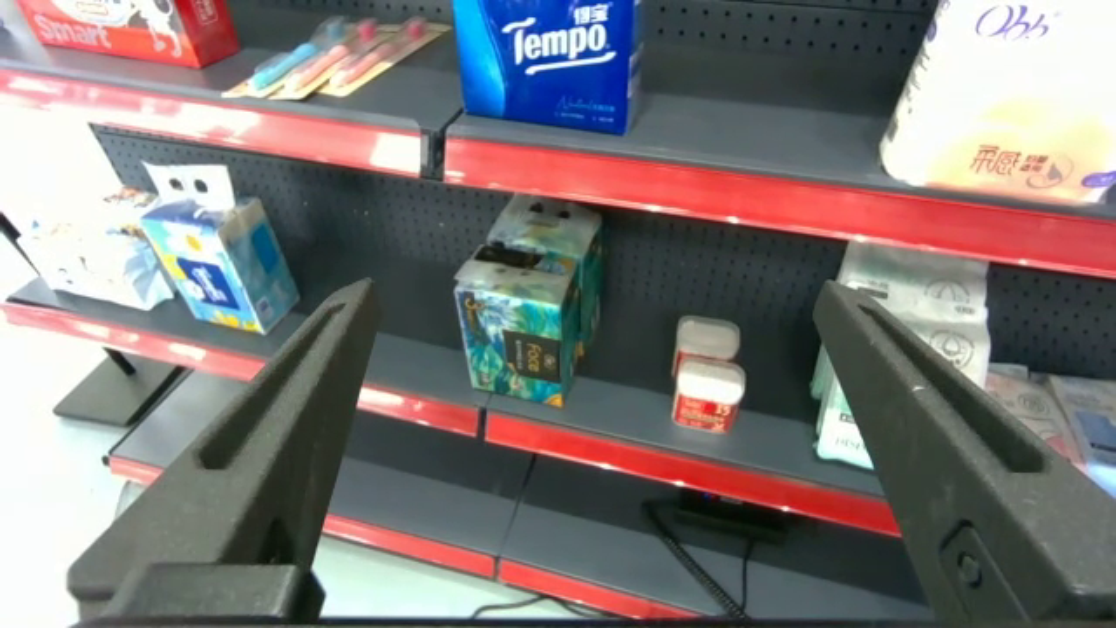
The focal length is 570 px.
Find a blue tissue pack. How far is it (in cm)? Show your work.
Pixel: (548, 51)
Edges: (461, 67), (639, 67)
Apparent span = 639 - 461 = 178 px
Real span ≈ 15.6 cm
Depth = focal length × real span / apparent span = 570 × 15.6 / 178 = 50.0 cm
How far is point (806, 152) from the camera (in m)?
0.48
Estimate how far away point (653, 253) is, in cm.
85.2
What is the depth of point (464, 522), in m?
0.98
